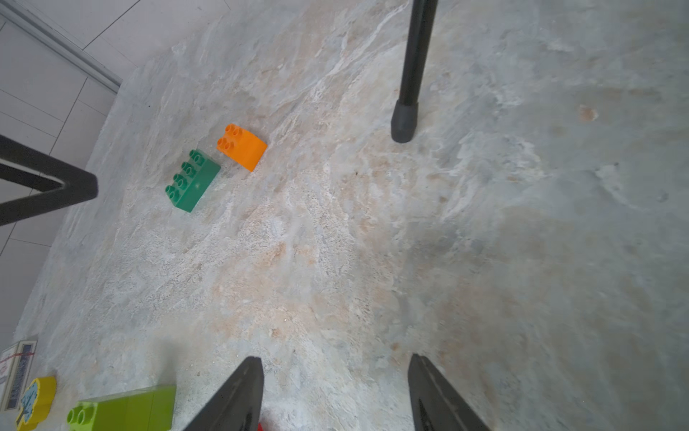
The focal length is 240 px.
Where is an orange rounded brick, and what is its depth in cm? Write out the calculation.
Location: (240, 146)
Edge pixels: (223, 135), (260, 158)
Size in the image = √((260 - 223)² + (158 - 135)²) = 44 px
Real size ≈ 5.0 cm
Distance from the camera = focal length · real size / size in the image = 240 · 5.0 / 44 = 27.3 cm
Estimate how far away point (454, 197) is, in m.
0.159
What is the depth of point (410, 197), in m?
0.173
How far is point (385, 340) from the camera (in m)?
0.153
